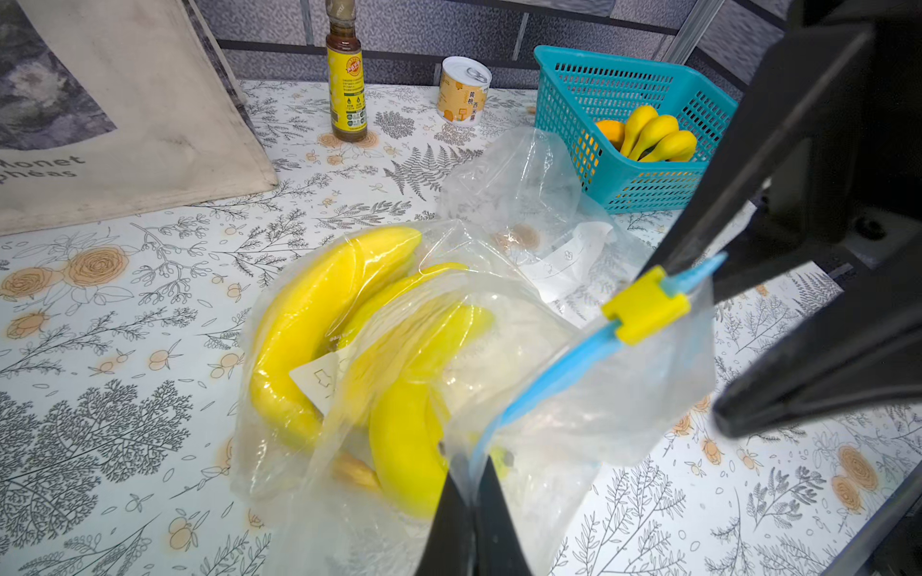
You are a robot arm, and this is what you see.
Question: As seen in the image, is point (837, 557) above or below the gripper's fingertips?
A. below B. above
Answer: A

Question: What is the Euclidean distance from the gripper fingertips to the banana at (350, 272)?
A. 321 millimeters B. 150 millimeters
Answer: B

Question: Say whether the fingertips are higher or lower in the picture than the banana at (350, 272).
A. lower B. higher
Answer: A

